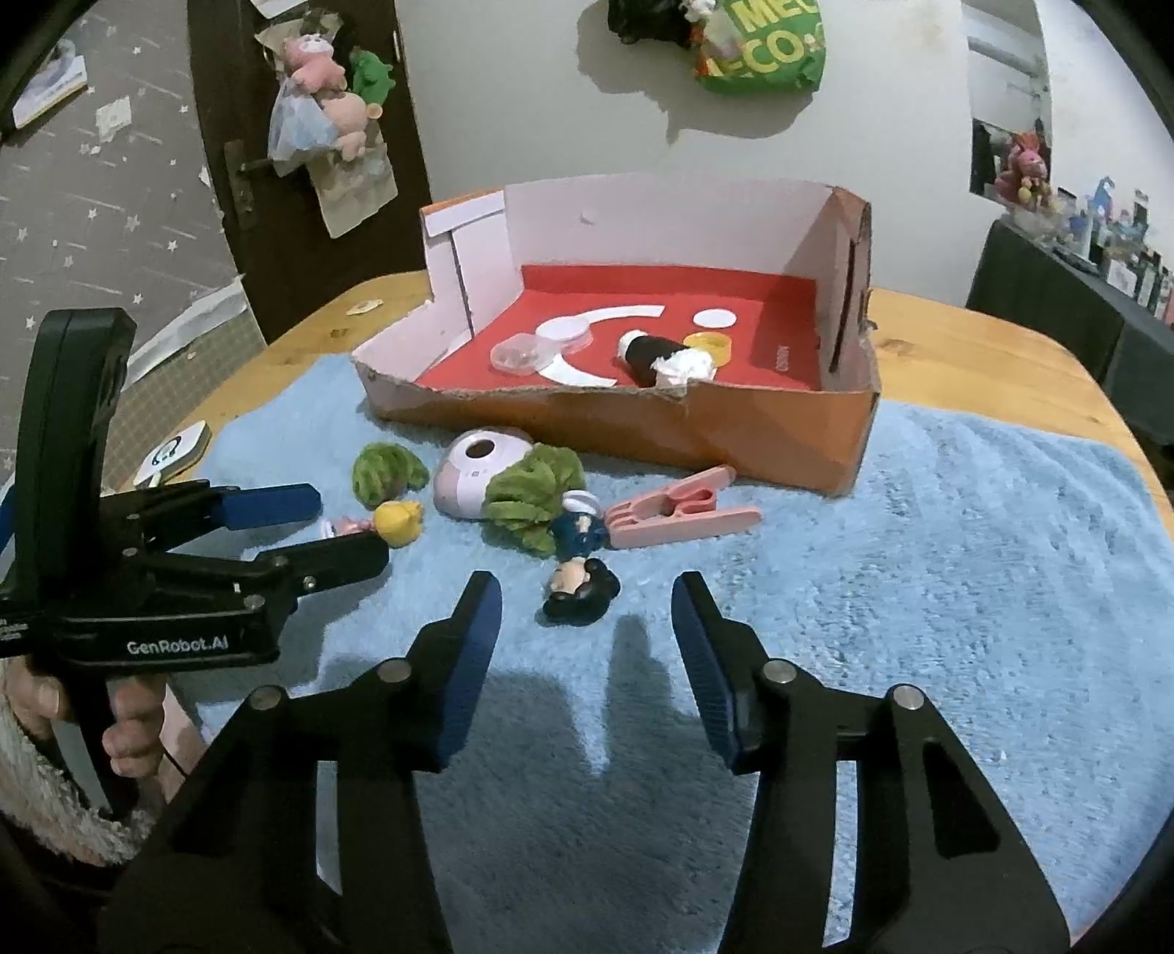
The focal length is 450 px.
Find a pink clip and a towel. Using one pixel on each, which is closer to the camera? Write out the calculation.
Pink clip: pixel (679, 511), depth ≈ 17.5 cm
Towel: pixel (915, 561), depth ≈ 14.7 cm
Depths: 14.7 < 17.5
Closer to the camera: towel
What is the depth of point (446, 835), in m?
0.10
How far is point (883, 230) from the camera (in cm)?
93.0
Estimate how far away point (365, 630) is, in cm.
16.2
